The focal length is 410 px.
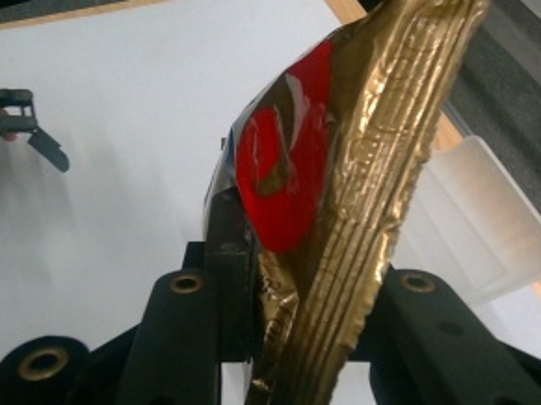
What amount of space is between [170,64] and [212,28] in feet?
0.26

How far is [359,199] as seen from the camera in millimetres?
61

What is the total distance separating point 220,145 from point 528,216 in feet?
0.92

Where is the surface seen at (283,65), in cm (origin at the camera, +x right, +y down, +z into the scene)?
(1.5, -16.4, 48.5)

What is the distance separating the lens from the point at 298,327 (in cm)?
6.6

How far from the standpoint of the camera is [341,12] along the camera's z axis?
545 mm

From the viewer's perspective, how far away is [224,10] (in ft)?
1.69

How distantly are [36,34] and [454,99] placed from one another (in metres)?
1.25

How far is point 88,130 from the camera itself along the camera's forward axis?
0.41 metres

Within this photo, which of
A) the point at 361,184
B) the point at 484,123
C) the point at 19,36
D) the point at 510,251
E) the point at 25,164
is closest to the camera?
the point at 361,184

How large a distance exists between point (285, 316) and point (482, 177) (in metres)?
0.34

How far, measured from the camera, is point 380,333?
76mm

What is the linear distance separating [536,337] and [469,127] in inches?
41.72

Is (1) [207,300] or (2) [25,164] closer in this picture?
(1) [207,300]

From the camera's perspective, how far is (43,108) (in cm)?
41.4

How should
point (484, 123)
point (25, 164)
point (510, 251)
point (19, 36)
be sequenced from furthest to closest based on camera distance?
point (484, 123) → point (19, 36) → point (25, 164) → point (510, 251)

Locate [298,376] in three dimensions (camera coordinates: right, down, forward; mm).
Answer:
(4, 28, 67)

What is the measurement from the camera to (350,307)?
6.3cm

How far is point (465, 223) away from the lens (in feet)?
1.16

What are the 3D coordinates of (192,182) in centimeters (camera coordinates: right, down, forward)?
(-7.8, -1.9, 39.9)

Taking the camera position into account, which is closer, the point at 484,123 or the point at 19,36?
the point at 19,36

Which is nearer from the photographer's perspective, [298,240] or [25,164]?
[298,240]

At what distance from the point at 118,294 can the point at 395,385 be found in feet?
1.04
